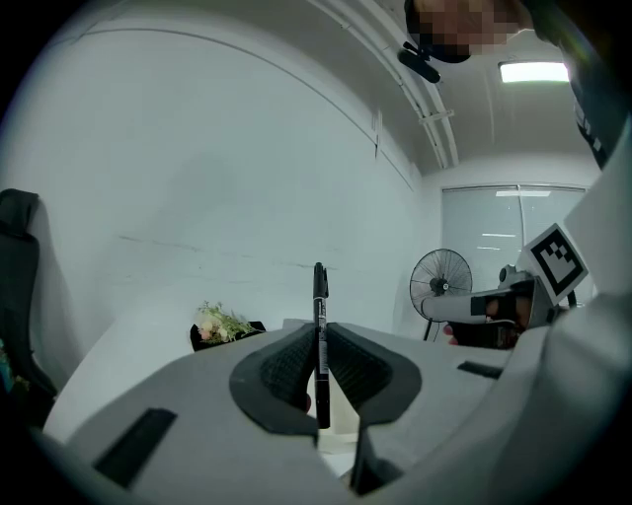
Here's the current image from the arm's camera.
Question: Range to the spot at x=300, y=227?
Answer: about 0.719 m

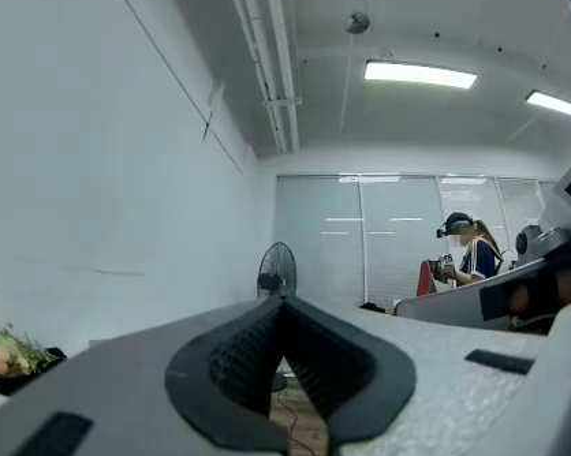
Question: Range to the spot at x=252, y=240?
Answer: about 2.527 m

